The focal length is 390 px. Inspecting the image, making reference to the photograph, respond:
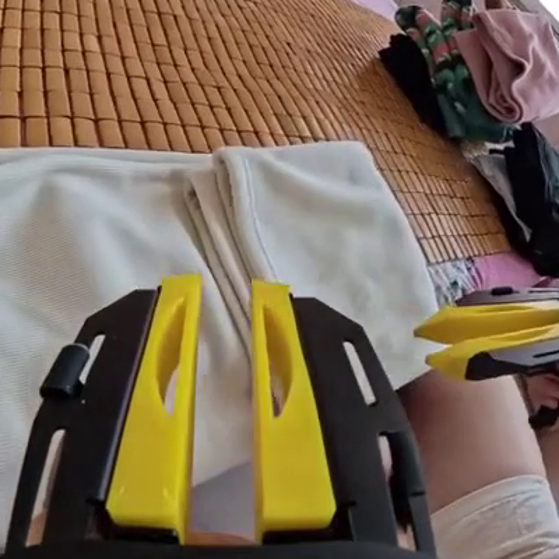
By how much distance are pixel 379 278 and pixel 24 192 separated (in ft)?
0.973

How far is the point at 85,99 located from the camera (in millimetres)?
323

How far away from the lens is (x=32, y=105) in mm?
288

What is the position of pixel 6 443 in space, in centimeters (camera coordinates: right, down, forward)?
(-13.9, 8.7, 16.2)

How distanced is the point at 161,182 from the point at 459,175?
64.0 cm

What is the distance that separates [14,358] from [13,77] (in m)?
0.277

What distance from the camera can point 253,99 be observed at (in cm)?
46.8

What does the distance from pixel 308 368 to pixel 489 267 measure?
65.3 centimetres

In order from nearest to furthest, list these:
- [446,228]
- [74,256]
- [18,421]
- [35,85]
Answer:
1. [18,421]
2. [74,256]
3. [35,85]
4. [446,228]

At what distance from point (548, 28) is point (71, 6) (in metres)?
0.925

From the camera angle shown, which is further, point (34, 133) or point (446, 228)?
point (446, 228)

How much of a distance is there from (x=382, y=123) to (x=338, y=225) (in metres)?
0.372

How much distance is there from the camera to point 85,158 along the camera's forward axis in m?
0.252

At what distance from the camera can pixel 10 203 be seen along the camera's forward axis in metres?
0.211

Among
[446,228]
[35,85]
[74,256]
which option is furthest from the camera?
[446,228]

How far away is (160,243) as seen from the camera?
0.266m

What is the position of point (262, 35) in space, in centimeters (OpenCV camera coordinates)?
(-2.0, -38.9, 56.0)

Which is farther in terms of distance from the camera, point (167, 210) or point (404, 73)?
point (404, 73)

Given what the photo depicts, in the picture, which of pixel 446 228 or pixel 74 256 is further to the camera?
pixel 446 228

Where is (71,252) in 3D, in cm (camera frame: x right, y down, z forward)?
(-13.0, -1.7, 22.6)

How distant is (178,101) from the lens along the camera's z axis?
39.5 centimetres

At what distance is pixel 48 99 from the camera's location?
300 millimetres

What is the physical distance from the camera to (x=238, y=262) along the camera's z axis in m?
0.286
